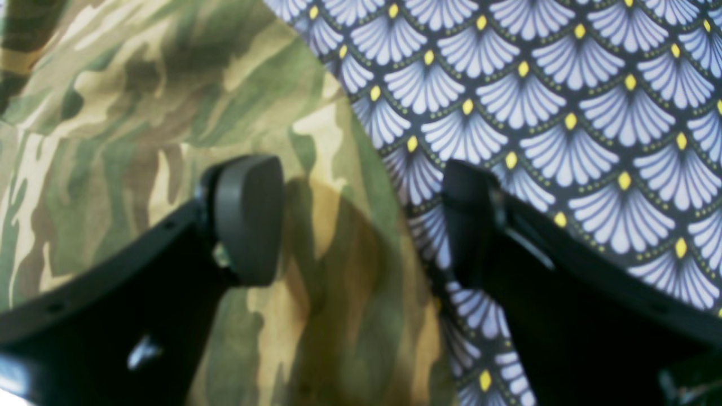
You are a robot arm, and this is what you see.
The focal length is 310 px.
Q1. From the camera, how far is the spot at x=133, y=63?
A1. Around 5.5 in

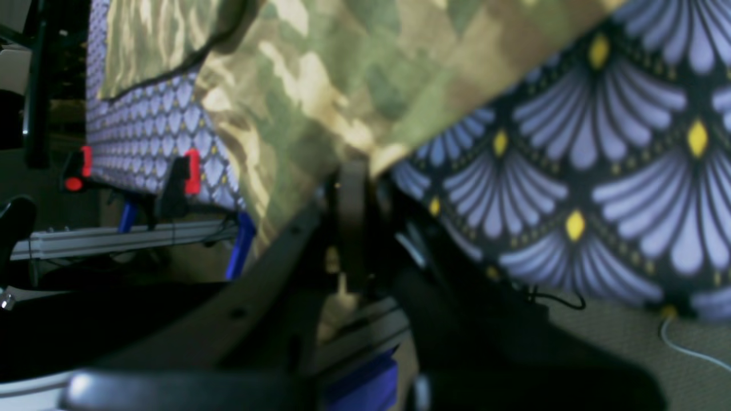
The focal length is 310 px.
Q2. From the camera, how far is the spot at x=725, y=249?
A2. Around 2.4 in

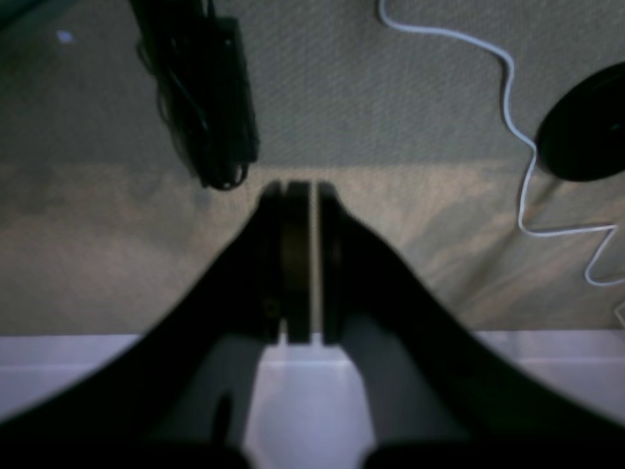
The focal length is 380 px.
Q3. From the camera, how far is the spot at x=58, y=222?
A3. Around 29.9 in

